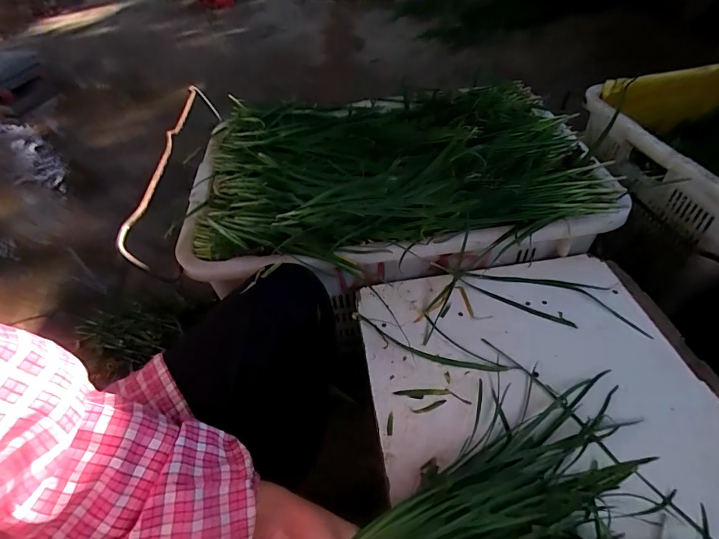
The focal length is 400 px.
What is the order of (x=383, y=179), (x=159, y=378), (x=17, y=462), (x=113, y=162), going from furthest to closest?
(x=113, y=162)
(x=383, y=179)
(x=159, y=378)
(x=17, y=462)

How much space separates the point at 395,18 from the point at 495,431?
6.991 ft

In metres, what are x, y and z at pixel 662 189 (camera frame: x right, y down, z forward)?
(0.526, -0.140, 0.687)

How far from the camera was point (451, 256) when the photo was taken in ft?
1.904

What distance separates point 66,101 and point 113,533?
2.113 metres

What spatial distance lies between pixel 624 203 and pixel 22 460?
671 mm

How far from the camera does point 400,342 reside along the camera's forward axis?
0.520 meters

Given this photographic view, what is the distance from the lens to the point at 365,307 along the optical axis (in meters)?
0.559

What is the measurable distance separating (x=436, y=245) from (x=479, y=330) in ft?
0.416

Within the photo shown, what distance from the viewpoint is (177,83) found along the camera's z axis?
165.4 centimetres

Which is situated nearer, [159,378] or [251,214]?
[159,378]

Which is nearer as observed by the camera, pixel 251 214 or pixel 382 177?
pixel 251 214

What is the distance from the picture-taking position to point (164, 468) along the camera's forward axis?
27.6 centimetres

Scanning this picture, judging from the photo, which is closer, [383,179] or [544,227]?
[544,227]

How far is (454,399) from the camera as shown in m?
0.461

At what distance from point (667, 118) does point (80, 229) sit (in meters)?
1.500

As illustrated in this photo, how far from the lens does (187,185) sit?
1.213 metres

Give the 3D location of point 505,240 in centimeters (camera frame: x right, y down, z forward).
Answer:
(19.9, -3.9, 53.8)

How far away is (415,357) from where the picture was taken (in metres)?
0.504

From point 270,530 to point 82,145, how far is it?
5.534ft

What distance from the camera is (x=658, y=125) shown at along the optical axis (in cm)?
88.1

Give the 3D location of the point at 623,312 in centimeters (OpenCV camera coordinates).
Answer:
(35.2, 5.7, 52.6)

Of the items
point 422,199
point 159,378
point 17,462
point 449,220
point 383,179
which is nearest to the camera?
point 17,462
